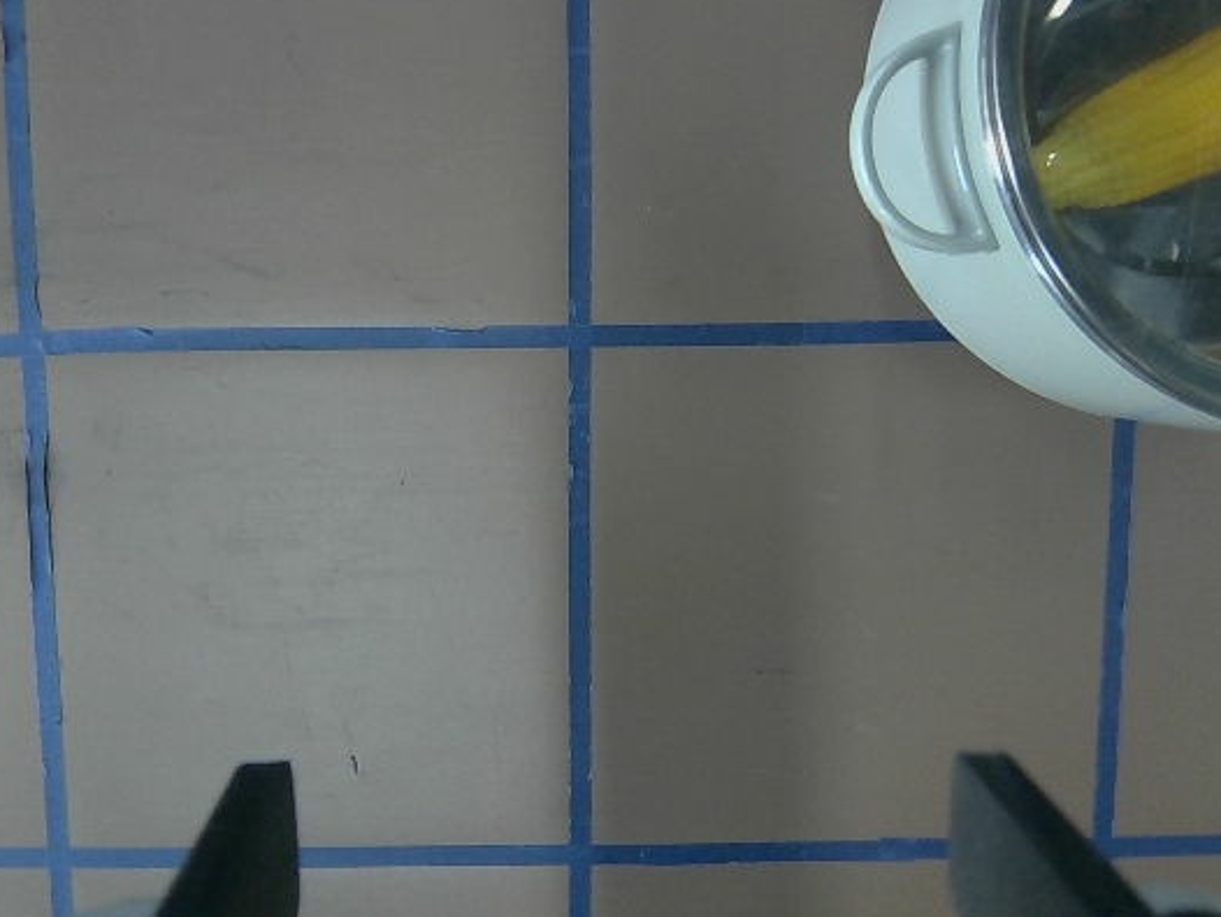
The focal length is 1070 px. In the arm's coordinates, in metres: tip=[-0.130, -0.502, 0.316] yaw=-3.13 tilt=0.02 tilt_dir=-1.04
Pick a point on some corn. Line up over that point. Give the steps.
Corn: at (1182, 119)
Going straight down, the gripper lands at: (567, 464)
Offset right in the picture ≈ 0.213 m
Offset up in the picture ≈ 0.133 m
Picture right, in the arm's axes = (cos(yaw), sin(yaw)) = (cos(-3.13), sin(-3.13)) = (-1.000, -0.012)
Picture up, in the arm's axes = (-sin(yaw), cos(yaw)) = (0.012, -1.000)
Move = offset right × picture right + offset up × picture up = 0.213 × (-1.000, -0.012) + 0.133 × (0.012, -1.000) = (-0.211, -0.136) m
Target = tip + move = (-0.130, -0.502) + (-0.211, -0.136) = (-0.341, -0.638) m
Length of the move = √((-0.211)² + (-0.136)²) = 0.251 m
Lined up before moving (within 0.02 m)? 0.251 ≥ 0.02, so no
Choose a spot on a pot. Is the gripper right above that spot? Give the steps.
Pot: at (1059, 126)
Going straight down, the gripper lands at: (567, 464)
Offset right in the picture ≈ 0.179 m
Offset up in the picture ≈ 0.133 m
Picture right, in the arm's axes = (cos(yaw), sin(yaw)) = (cos(-3.13), sin(-3.13)) = (-1.000, -0.012)
Picture up, in the arm's axes = (-sin(yaw), cos(yaw)) = (0.012, -1.000)
Move = offset right × picture right + offset up × picture up = 0.179 × (-1.000, -0.012) + 0.133 × (0.012, -1.000) = (-0.177, -0.135) m
Target = tip + move = (-0.130, -0.502) + (-0.177, -0.135) = (-0.307, -0.637) m
Length of the move = √((-0.177)² + (-0.135)²) = 0.223 m
Lined up (within 0.02 m)? 0.223 ≥ 0.02, so no
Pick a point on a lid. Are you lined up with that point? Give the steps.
Lid: at (1124, 15)
Going straight down, the gripper lands at: (567, 464)
Offset right in the picture ≈ 0.215 m
Offset up in the picture ≈ 0.180 m
Picture right, in the arm's axes = (cos(yaw), sin(yaw)) = (cos(-3.13), sin(-3.13)) = (-1.000, -0.012)
Picture up, in the arm's axes = (-sin(yaw), cos(yaw)) = (0.012, -1.000)
Move = offset right × picture right + offset up × picture up = 0.215 × (-1.000, -0.012) + 0.180 × (0.012, -1.000) = (-0.213, -0.183) m
Target = tip + move = (-0.130, -0.502) + (-0.213, -0.183) = (-0.343, -0.685) m
Length of the move = √((-0.213)² + (-0.183)²) = 0.281 m
Lined up (within 0.02 m)? 0.281 ≥ 0.02, so no
